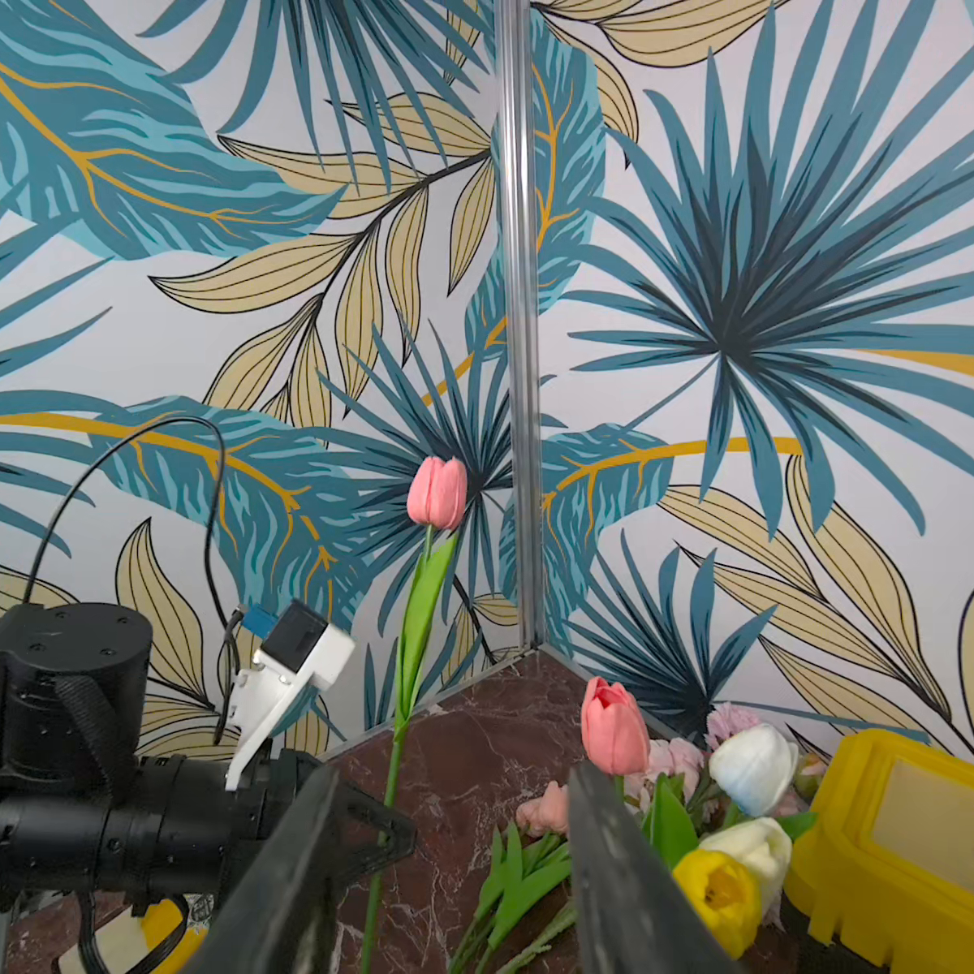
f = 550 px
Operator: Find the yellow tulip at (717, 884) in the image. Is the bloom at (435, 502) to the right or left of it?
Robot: left
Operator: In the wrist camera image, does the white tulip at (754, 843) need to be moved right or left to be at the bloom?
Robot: left
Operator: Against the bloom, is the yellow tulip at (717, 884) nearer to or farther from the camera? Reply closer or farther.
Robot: closer
